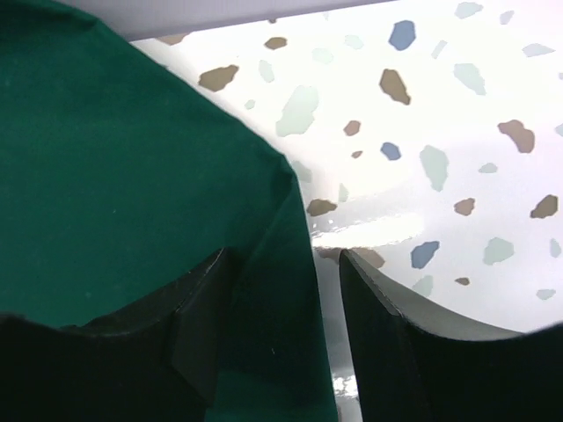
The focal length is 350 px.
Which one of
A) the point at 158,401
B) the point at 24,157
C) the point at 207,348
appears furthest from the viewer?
the point at 24,157

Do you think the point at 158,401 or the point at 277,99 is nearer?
the point at 158,401

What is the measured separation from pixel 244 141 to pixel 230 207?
1.20 inches

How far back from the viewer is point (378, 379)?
8.8 centimetres

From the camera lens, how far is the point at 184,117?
0.502ft

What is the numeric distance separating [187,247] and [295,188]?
5.3cm

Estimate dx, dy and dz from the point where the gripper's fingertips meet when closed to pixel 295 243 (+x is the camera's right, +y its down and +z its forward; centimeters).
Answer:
(0.4, -0.6, 0.2)

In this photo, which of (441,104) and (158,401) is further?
(441,104)

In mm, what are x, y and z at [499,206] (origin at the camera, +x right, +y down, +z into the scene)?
(99, -5, 161)

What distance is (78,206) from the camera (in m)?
0.15

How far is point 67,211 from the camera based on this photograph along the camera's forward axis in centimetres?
14.7

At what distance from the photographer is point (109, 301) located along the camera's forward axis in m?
0.15

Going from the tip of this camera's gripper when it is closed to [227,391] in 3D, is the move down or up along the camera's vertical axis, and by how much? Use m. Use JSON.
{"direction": "down", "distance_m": 0.057}

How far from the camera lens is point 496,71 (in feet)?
0.54

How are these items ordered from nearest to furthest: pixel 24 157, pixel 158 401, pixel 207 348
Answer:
pixel 158 401 → pixel 207 348 → pixel 24 157

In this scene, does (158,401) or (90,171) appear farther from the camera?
(90,171)

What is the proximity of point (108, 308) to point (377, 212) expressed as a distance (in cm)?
12.6

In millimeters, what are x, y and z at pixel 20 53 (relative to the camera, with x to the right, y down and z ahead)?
(-115, -70, 147)

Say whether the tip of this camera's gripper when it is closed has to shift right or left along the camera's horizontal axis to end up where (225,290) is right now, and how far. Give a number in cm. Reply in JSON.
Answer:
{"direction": "left", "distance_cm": 2.3}

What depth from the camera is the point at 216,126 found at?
0.15 m

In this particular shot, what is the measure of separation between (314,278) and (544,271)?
10.9 cm

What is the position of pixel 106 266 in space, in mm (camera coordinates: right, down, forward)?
(-78, 22, 148)

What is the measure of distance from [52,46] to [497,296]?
22.8 cm

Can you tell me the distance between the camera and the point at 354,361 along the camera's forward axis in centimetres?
12.1

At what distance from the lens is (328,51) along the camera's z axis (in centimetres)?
16.2

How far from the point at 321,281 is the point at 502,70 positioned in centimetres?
13.4

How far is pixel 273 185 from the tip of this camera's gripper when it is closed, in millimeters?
32
